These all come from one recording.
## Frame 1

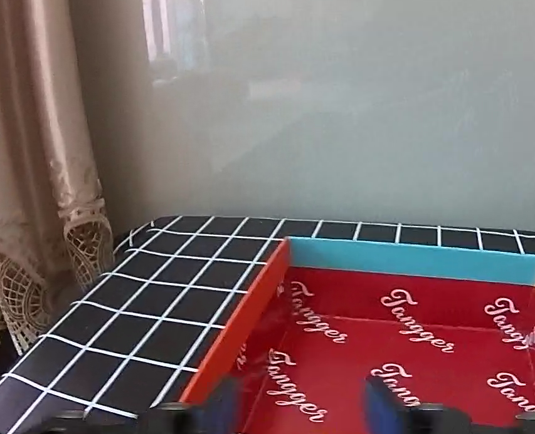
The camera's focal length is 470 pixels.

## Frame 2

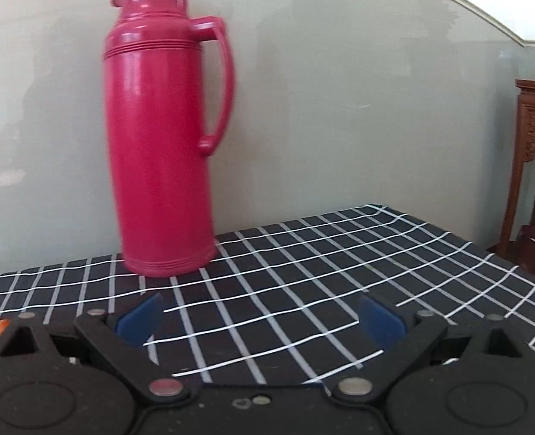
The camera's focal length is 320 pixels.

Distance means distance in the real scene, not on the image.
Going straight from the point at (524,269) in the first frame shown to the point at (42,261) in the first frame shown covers 20.1 in.
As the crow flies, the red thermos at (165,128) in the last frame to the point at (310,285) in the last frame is 9.7 in.
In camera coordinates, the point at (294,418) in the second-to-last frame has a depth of 9.0 in.
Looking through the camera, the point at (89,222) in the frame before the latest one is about 21.2 in away.
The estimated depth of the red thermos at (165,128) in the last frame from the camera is 13.5 in.
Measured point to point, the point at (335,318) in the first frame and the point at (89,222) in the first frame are 13.8 in apart.
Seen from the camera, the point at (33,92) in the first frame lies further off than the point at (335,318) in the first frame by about 6.8 in.
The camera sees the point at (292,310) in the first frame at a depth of 12.4 in.
